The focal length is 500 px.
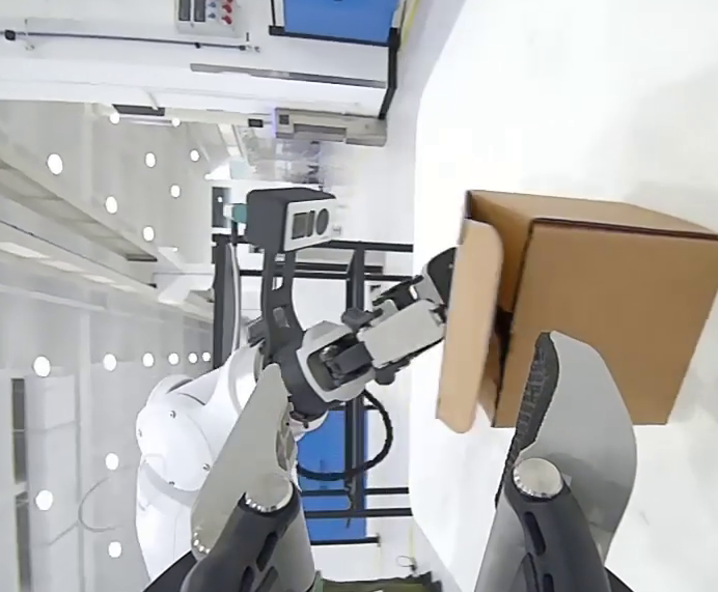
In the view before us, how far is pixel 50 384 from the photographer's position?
466.9cm

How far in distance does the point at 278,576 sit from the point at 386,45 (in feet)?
11.91

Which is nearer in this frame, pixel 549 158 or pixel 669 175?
pixel 669 175

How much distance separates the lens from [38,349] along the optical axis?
15.297 feet

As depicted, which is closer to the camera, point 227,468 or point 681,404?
point 227,468

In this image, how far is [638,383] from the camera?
0.20 metres

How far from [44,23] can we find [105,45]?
320 mm

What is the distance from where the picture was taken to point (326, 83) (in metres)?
3.31

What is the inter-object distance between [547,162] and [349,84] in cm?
321.3

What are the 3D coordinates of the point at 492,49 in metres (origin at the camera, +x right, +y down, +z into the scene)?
(0.115, -0.222, 0.469)

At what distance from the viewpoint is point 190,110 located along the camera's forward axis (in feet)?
12.47

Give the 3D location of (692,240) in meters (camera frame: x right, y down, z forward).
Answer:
(0.120, -0.021, 0.174)

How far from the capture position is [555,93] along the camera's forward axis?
33.8 centimetres

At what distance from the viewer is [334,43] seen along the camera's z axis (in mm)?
3264

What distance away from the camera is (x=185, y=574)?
78mm

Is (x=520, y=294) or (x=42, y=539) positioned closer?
(x=520, y=294)

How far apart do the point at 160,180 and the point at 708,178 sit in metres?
5.88

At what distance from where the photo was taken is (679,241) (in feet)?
0.57

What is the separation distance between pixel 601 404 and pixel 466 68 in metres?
0.53

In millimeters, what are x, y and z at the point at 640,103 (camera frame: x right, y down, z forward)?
(134, -95, 241)

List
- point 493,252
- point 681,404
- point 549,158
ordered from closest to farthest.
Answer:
1. point 493,252
2. point 681,404
3. point 549,158

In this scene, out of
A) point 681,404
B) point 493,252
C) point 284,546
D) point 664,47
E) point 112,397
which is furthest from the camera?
point 112,397

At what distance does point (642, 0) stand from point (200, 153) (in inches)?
228.27
